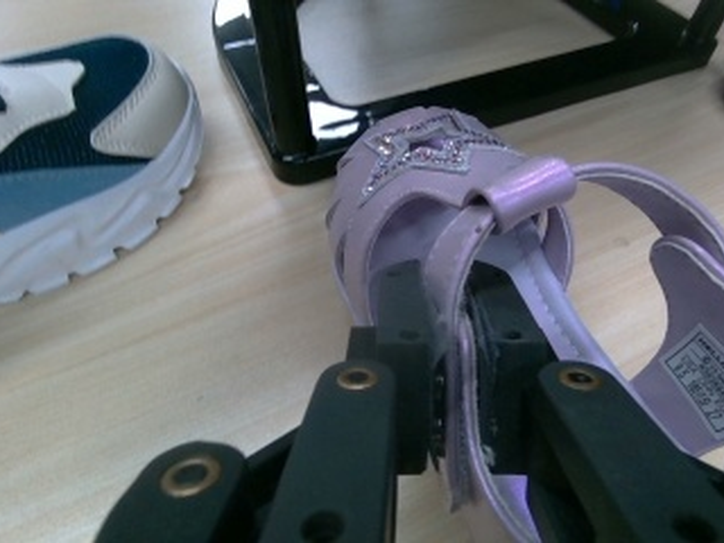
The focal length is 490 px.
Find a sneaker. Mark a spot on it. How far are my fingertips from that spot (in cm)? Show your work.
Where the fingertips would meet: pixel (436, 304), depth ~ 11.4 cm
Sneaker: pixel (59, 130), depth ~ 16.5 cm
Ahead = object depth - fingertip depth = 16.5 - 11.4 = 5.1 cm
Right of the fingertips ~ -12.3 cm
Down from the fingertips ~ -5.5 cm
Distance = sqrt(ahead**2 + right**2 + down**2) = sqrt(5.1**2 + (-12.3)**2 + (-5.5)**2) = 14.4 cm
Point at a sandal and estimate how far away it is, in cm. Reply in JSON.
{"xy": [476, 209], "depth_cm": 9.6}
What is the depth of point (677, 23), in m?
0.29
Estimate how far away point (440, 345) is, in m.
0.09
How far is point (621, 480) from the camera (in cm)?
5.3
